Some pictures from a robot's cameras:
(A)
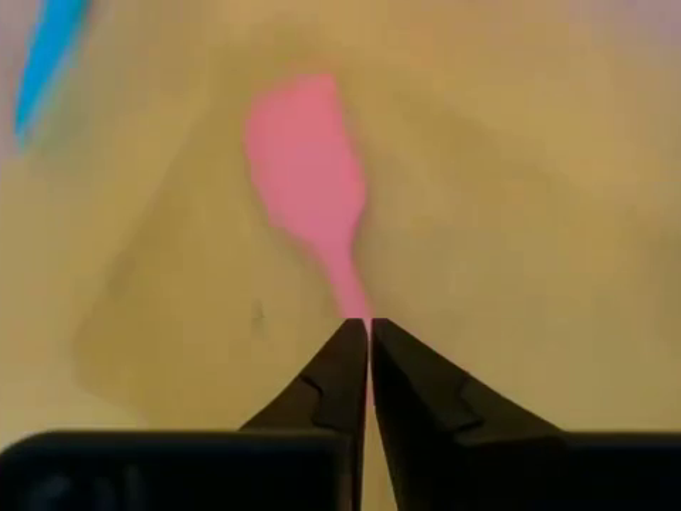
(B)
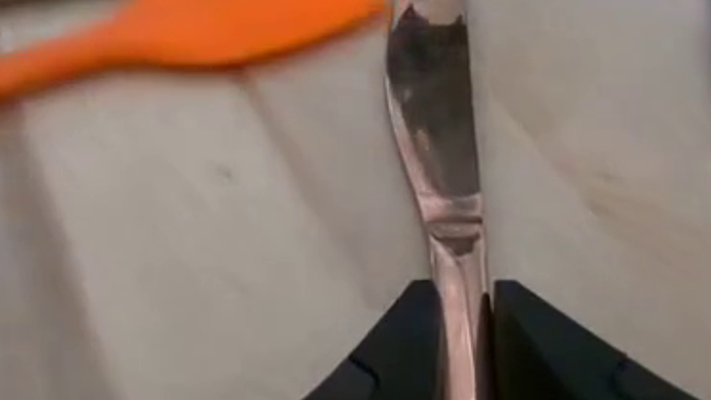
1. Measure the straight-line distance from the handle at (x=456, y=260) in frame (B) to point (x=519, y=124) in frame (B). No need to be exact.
about 3 cm
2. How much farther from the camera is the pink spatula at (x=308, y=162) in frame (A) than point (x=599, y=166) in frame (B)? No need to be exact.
6 cm
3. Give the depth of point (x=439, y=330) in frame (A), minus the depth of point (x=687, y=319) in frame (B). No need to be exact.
8 cm
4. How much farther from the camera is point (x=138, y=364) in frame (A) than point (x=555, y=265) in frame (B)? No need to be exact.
7 cm
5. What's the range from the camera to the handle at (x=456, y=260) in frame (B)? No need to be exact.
about 11 cm
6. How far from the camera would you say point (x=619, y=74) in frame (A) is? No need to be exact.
about 18 cm
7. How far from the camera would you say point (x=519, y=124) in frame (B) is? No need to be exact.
about 13 cm
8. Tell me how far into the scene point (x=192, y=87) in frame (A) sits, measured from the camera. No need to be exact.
about 18 cm
